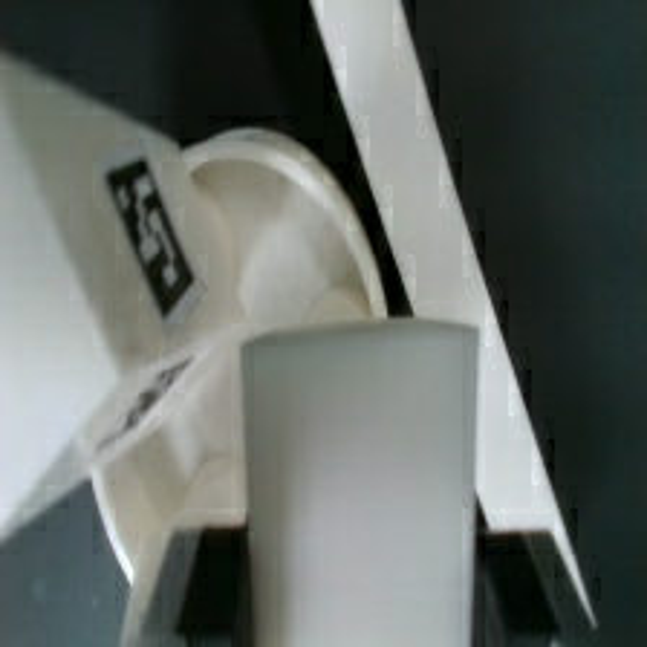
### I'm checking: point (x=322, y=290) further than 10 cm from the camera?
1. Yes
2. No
1

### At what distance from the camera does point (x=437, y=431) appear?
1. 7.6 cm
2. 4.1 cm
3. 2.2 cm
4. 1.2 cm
1

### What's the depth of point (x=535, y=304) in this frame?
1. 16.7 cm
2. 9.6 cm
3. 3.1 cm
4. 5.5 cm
1

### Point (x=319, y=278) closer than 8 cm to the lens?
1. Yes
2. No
2

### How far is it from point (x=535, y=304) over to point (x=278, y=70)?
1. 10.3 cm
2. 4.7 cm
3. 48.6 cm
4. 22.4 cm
1

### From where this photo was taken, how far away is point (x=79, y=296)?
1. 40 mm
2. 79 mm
2

